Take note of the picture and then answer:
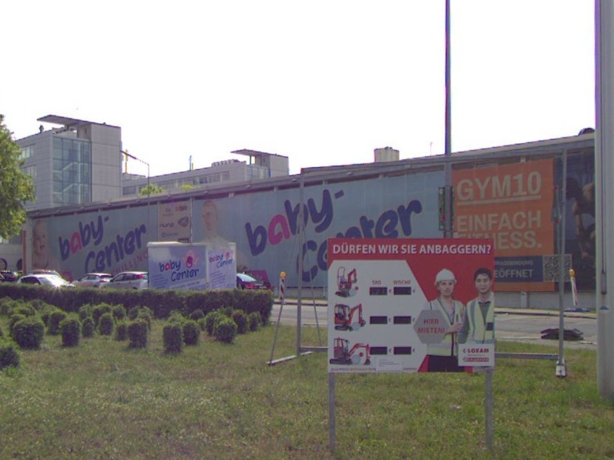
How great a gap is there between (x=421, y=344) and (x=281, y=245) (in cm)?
3849

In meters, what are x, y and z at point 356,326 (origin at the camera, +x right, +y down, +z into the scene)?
(0.35, 0.71, 5.39)

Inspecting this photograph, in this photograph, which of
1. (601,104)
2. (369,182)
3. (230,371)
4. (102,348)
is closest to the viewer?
(601,104)

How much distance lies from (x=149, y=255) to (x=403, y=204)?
59.5 ft

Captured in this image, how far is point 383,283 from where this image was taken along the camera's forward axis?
5515 millimetres

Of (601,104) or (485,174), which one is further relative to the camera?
(485,174)

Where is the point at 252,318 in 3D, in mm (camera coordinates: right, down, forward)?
(-1259, 1938, 15726)

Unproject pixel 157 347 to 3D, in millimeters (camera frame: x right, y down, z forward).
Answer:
(-2647, 2023, 11914)

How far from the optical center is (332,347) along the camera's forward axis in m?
5.42

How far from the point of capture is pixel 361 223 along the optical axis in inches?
1601

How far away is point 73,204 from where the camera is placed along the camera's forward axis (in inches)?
2261

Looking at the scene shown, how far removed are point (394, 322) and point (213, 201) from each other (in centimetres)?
4284

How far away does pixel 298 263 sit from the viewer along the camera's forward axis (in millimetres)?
43200

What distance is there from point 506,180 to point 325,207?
10.3m

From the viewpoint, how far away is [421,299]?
559cm

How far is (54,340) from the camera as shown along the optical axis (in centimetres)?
1195

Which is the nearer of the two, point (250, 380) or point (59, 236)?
point (250, 380)

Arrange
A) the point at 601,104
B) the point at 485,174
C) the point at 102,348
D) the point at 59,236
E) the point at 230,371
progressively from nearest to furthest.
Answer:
the point at 601,104 → the point at 230,371 → the point at 102,348 → the point at 485,174 → the point at 59,236

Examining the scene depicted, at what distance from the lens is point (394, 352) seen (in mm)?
5494

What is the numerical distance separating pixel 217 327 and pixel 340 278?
27.8ft

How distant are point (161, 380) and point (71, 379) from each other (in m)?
1.42

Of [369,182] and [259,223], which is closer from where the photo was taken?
[369,182]

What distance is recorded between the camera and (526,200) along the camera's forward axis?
3560 centimetres
